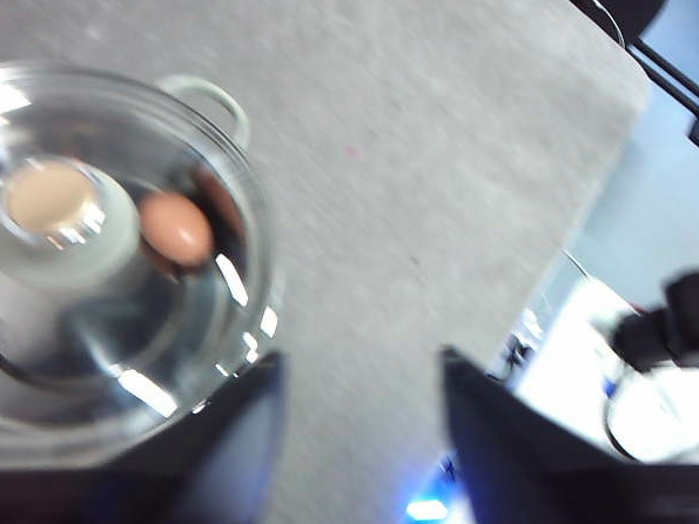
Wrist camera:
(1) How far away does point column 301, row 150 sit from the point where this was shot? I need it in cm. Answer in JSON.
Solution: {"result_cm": 53.8}
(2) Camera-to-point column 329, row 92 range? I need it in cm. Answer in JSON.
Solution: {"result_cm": 57.5}
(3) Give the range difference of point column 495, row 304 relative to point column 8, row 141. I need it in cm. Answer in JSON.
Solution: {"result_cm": 19.6}
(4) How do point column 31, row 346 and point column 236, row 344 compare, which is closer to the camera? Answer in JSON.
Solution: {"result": "point column 236, row 344"}
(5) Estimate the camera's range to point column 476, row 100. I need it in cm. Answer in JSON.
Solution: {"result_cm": 64.2}
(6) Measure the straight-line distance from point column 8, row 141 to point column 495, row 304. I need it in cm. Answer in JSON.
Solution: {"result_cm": 43.4}
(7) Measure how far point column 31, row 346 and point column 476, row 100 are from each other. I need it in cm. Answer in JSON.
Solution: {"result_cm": 52.4}
